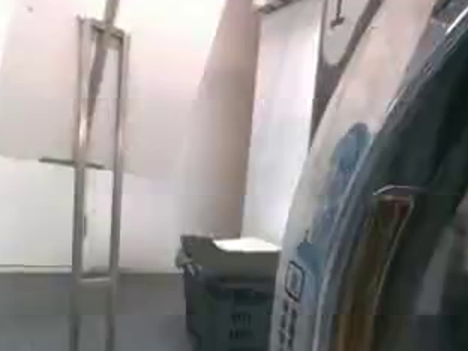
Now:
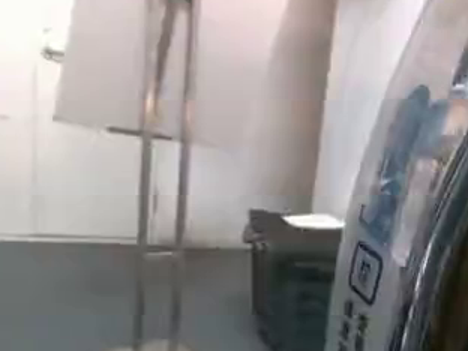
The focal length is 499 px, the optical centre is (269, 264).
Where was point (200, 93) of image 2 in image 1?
[131, 125]
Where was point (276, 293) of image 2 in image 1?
[210, 314]
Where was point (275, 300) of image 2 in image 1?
[208, 321]
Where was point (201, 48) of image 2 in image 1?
[132, 83]
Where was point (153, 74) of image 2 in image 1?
[86, 107]
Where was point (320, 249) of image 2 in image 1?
[251, 271]
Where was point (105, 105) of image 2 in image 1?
[37, 136]
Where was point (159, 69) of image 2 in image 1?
[91, 102]
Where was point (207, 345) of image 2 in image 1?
out of view
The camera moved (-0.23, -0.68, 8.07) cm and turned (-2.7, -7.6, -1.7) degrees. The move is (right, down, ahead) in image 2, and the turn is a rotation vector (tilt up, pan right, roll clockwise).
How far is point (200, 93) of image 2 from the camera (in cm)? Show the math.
In image 1: (131, 125)
Lens distortion: small
With the camera's turn undone = (131, 125) rotated by (2.7, 7.6, 1.7) degrees = (203, 100)
Shift in y = 100 - 93 = 7 px, too small to triangulate
Depth by eye ≈ 134.8 cm
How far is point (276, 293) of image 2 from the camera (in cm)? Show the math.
In image 1: (210, 314)
Lens distortion: small
With the camera's turn undone = (210, 314) rotated by (2.7, 7.6, 1.7) degrees = (275, 289)
Shift in y = 289 - 293 = -4 px, too small to triangulate
Depth by eye ≈ 156.6 cm
